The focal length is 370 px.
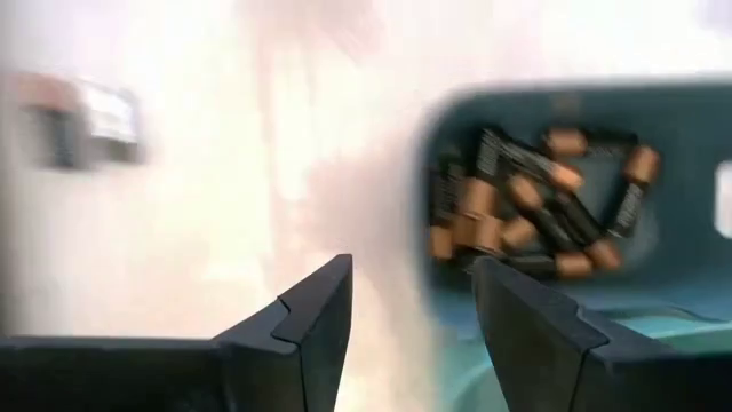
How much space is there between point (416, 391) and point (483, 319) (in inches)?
5.82

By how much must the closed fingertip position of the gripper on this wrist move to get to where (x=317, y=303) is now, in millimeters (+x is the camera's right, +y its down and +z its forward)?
(-21, 0, -35)

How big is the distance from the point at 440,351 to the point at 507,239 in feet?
0.254

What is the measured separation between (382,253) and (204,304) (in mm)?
105

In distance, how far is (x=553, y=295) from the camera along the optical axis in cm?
7.7

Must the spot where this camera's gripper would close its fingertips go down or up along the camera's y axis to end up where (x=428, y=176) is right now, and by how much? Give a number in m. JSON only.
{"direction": "up", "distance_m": 0.037}

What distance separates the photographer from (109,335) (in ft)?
0.679

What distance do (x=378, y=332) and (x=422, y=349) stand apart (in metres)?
0.028

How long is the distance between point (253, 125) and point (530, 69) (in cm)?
15.7

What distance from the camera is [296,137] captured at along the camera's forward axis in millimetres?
203

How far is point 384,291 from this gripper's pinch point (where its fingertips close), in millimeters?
107

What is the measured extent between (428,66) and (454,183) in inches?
2.63

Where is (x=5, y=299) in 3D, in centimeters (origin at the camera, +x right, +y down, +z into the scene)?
(-20.0, 4.9, 20.2)

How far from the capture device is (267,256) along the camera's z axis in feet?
0.682

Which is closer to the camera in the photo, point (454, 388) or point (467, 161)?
point (454, 388)

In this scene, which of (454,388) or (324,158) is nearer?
(454,388)

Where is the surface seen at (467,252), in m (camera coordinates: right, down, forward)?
(0.052, 0.023, 0.198)

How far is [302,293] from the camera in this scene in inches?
3.12

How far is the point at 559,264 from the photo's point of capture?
0.198 meters

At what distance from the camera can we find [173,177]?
0.662 feet

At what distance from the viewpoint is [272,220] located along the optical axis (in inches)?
8.12

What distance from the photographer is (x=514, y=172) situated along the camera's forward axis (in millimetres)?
194

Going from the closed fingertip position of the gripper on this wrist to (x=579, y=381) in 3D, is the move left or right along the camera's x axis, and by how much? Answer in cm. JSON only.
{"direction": "right", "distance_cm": 2.3}

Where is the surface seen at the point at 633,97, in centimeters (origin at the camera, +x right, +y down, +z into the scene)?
(12.4, -5.2, 17.2)
